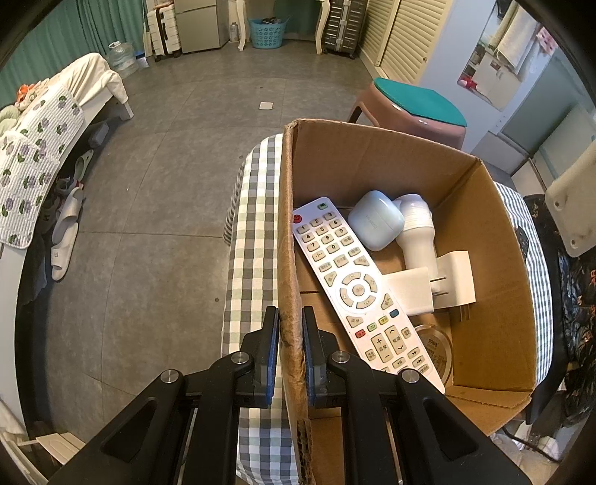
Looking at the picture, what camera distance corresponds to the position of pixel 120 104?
0.889 metres

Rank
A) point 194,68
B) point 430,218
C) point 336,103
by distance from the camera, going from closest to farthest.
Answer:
point 430,218 < point 336,103 < point 194,68

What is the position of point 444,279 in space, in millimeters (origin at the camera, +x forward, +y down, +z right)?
(177, 22, 144)

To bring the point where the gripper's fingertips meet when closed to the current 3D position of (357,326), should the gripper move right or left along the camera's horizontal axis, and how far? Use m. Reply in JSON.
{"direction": "right", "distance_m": 0.052}

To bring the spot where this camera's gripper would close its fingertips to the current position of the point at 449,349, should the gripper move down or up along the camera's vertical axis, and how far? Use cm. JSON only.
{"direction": "down", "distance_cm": 5.2}

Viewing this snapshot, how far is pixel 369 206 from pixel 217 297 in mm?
622

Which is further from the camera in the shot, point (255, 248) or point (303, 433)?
point (255, 248)

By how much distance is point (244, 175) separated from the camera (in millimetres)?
262

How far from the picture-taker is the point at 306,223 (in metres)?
0.207

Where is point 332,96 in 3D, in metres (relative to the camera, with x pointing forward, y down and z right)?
(1.155, -0.983, 0.268)

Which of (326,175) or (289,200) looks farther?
(326,175)

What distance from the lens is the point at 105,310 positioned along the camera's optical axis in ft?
2.120

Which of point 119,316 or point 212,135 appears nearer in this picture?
point 119,316

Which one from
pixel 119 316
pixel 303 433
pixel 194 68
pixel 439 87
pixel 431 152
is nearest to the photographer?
pixel 303 433

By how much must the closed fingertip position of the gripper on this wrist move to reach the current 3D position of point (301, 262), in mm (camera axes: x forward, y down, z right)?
(71, -29, 11)

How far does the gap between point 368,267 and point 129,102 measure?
1963mm

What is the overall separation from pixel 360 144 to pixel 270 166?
13.8 centimetres

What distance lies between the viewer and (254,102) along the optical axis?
107.7 cm

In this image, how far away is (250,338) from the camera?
9.5 cm

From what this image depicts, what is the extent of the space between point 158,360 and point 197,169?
76.3 cm

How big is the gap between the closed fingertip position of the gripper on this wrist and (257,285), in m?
0.086

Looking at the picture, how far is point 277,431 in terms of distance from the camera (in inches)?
6.36

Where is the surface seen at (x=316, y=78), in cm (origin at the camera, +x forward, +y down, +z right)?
(124.5, -123.8, 19.3)

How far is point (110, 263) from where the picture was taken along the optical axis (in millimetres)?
709

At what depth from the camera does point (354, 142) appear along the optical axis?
0.150 metres

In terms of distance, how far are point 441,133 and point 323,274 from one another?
0.556m

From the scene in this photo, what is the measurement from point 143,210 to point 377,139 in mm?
934
